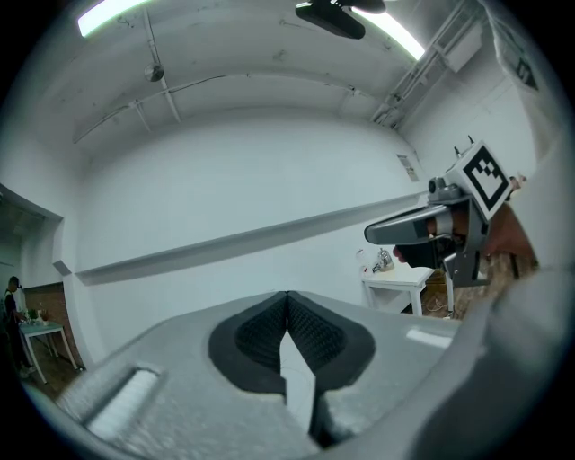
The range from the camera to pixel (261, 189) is 111 centimeters.
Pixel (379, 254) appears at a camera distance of 122 centimeters.
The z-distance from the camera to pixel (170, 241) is 86 centimeters.
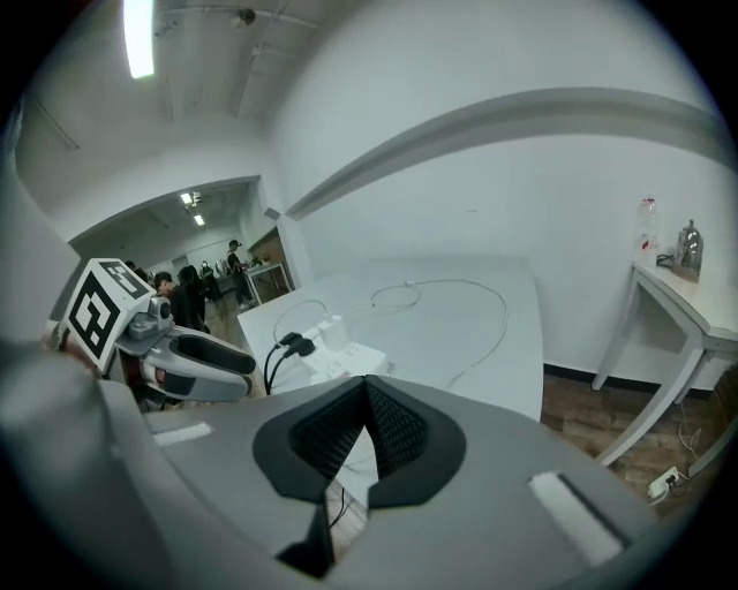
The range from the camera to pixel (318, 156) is 130 centimeters.
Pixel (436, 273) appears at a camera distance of 69 centimeters.
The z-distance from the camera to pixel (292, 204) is 197 centimeters.
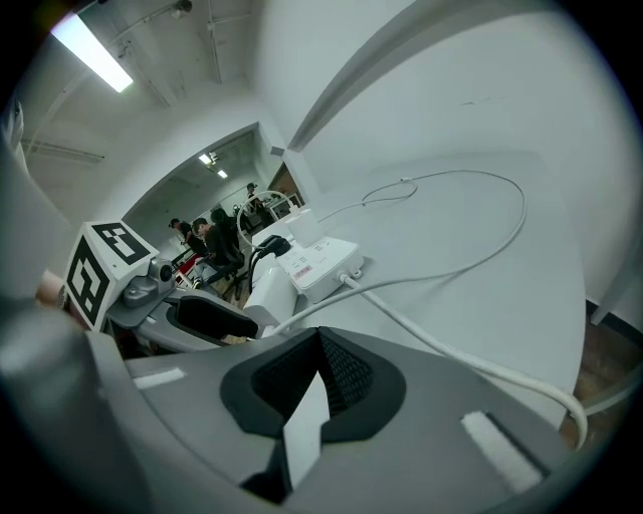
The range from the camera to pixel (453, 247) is 14 centimeters.
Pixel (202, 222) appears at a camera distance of 184 centimeters.
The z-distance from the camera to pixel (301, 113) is 125 centimeters.
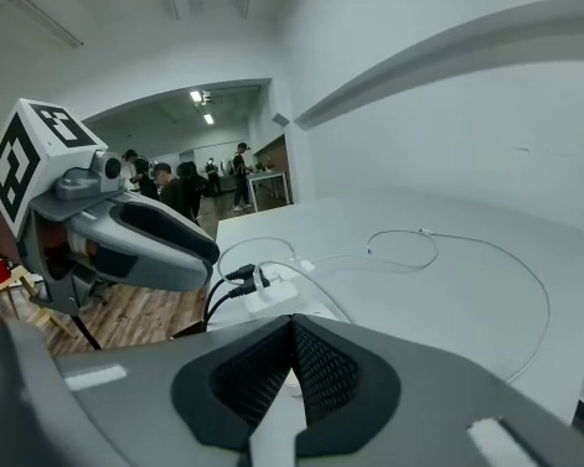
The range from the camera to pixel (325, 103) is 156 centimeters.
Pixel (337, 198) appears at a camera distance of 92 centimeters.
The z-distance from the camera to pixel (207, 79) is 183 centimeters.
